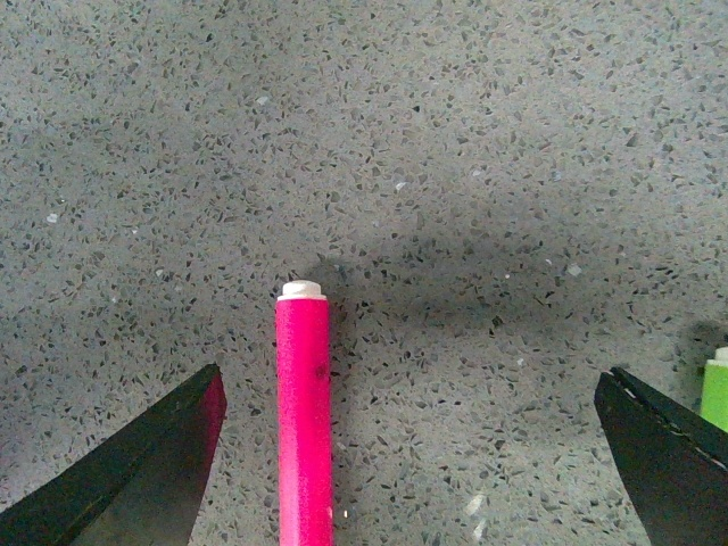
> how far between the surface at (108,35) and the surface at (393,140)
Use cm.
About 12.1 cm
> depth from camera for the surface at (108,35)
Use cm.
About 17.4 cm
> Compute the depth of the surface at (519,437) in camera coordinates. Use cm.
About 13.3 cm
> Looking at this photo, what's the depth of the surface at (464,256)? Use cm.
About 14.3 cm
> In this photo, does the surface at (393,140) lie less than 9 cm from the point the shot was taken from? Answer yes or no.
No
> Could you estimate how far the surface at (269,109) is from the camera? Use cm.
About 16.0 cm
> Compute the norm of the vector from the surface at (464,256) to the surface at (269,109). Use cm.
About 8.6 cm
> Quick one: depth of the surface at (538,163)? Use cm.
About 14.3 cm
